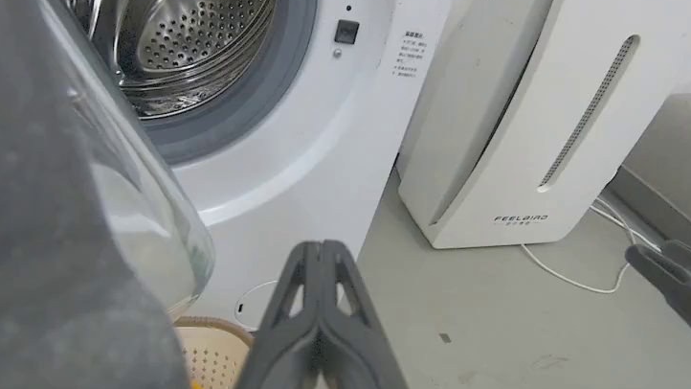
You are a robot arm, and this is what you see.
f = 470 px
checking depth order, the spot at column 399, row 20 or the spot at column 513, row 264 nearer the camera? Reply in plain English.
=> The closer one is the spot at column 399, row 20.
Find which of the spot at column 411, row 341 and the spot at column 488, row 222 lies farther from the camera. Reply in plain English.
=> The spot at column 488, row 222 is deeper.
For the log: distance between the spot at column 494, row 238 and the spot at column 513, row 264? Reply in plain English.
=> 3.0 inches or so.
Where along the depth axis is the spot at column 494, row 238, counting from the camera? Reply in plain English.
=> Roughly 41.0 inches from the viewpoint.
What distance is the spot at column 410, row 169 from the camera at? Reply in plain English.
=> It's about 43.1 inches away.
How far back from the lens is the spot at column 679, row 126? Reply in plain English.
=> About 45.2 inches from the camera.
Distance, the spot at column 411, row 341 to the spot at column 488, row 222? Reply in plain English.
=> ~13.2 inches
